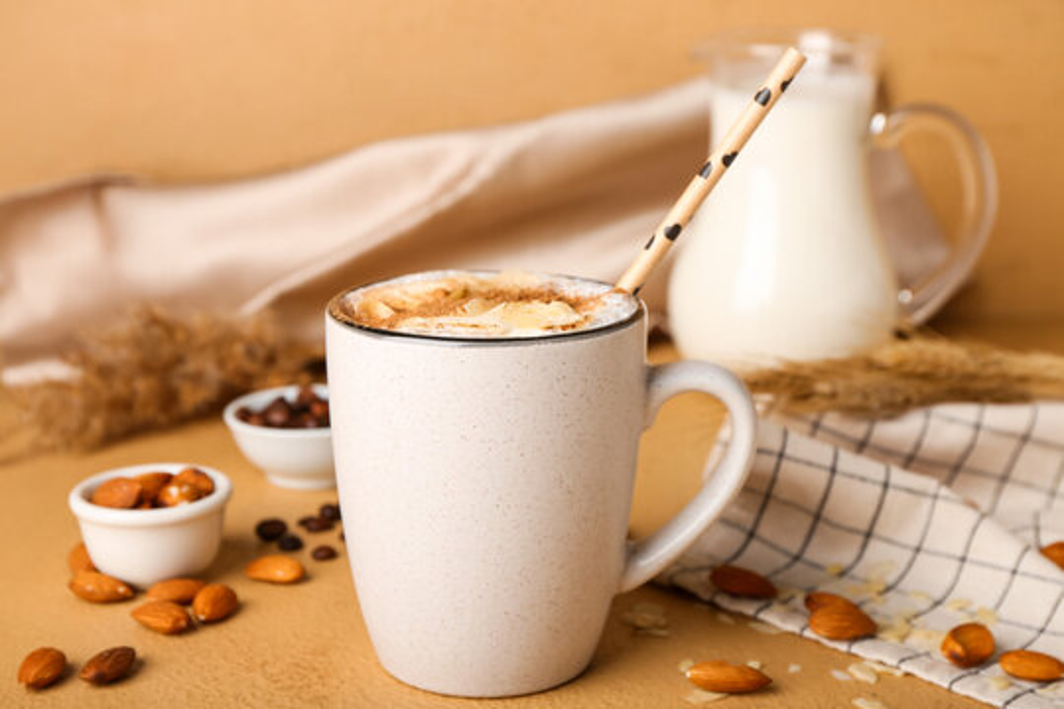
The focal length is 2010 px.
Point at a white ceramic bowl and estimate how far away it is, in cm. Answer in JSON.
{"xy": [150, 528], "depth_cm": 68.5}
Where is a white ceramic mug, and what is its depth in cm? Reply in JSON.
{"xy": [503, 493], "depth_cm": 59.9}
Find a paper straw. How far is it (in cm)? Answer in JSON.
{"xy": [712, 172], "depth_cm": 62.0}
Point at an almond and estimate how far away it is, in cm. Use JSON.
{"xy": [728, 676], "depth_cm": 62.7}
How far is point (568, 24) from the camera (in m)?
1.04
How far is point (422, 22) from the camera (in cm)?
103.1
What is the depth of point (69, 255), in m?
0.97
